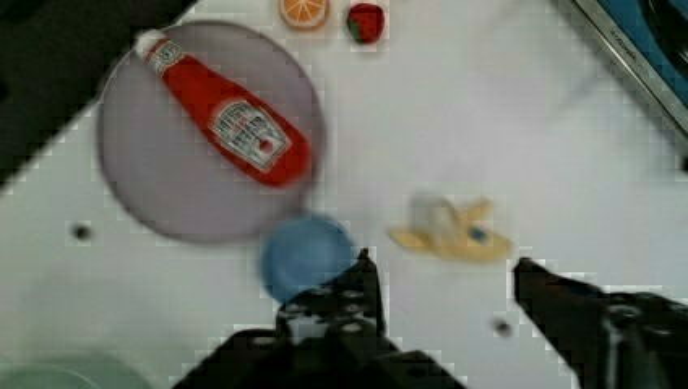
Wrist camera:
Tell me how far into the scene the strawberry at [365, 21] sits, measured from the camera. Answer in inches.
22.9 in
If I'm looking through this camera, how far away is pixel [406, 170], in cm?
58.1 cm
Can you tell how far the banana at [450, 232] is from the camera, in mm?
583 mm
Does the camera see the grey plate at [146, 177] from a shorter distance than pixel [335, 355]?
no
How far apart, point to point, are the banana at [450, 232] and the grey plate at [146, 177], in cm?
35.4 cm
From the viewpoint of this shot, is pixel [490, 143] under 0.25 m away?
no
